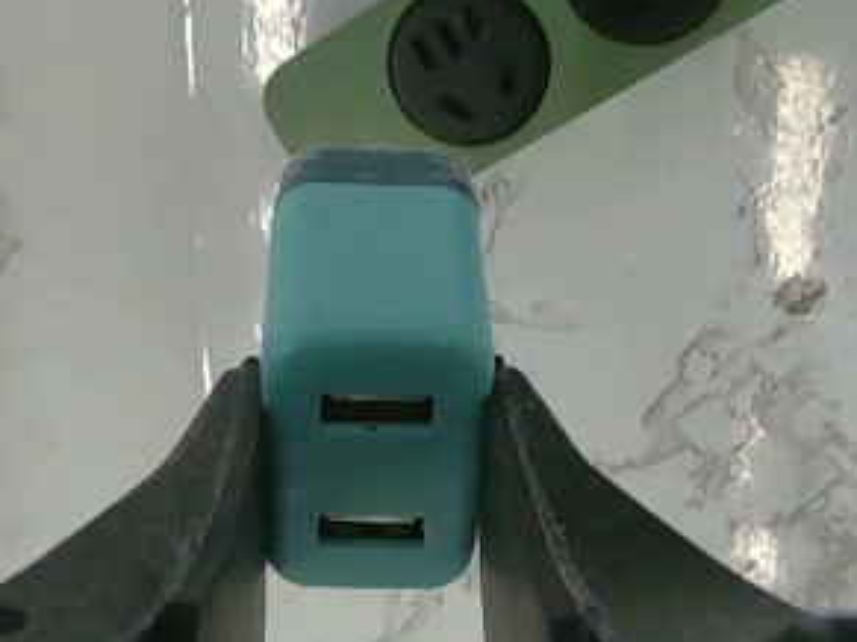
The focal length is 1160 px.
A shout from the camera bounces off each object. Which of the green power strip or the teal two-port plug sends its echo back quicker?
The teal two-port plug.

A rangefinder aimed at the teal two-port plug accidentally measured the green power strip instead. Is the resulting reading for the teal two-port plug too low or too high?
Too high.

